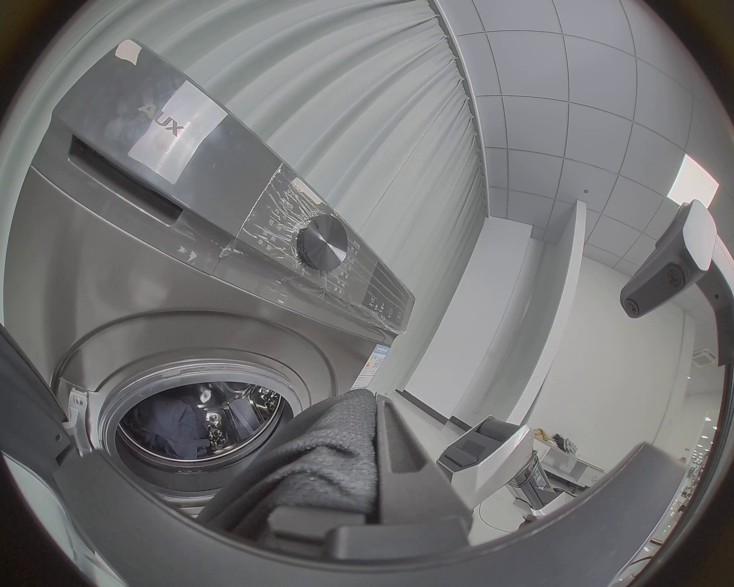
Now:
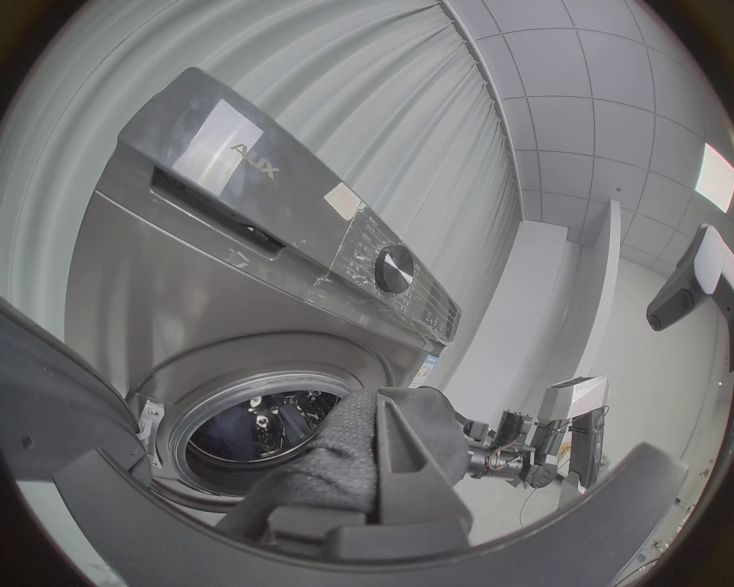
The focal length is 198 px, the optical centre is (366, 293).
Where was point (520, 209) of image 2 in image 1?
[486, 206]
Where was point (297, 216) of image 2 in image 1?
[199, 177]
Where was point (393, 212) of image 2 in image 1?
[352, 199]
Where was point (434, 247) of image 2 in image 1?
[396, 238]
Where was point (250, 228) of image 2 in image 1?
[150, 192]
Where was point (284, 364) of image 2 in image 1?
[200, 350]
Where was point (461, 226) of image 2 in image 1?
[424, 218]
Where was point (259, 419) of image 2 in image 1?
[209, 416]
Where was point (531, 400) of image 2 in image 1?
[494, 389]
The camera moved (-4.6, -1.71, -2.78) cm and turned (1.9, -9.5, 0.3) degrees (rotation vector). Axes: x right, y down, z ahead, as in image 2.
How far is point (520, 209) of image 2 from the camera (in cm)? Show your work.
In image 1: (486, 206)
Lens distortion: too large to triangulate
Depth ~ 225.3 cm
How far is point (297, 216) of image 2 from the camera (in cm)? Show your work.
In image 1: (199, 177)
Lens distortion: too large to triangulate
Depth ~ 15.5 cm
